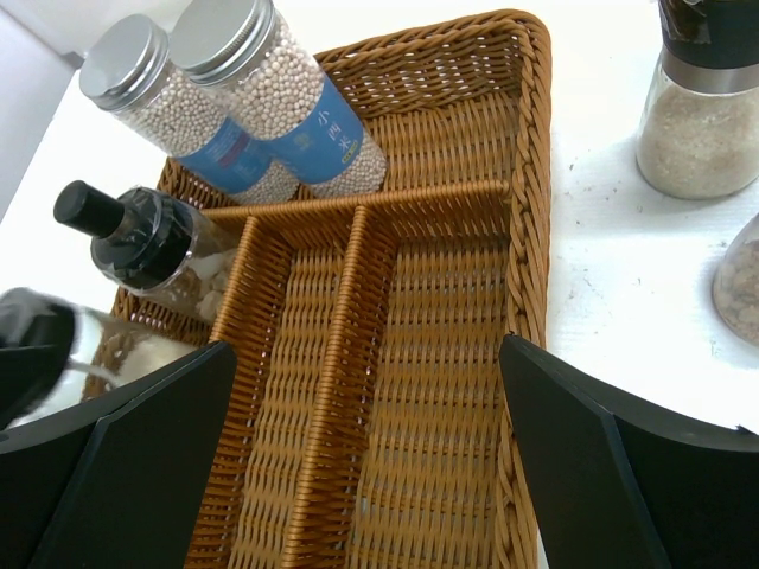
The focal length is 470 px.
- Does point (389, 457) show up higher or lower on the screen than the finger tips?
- In the image, point (389, 457) appears lower than the finger tips.
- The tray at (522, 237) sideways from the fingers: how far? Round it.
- Laterally, the tray at (522, 237) lies away from the gripper tips by 7 centimetres to the right.
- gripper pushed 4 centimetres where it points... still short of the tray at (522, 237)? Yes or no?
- Yes
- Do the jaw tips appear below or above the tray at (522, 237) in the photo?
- In the photo, the jaw tips are below the tray at (522, 237).
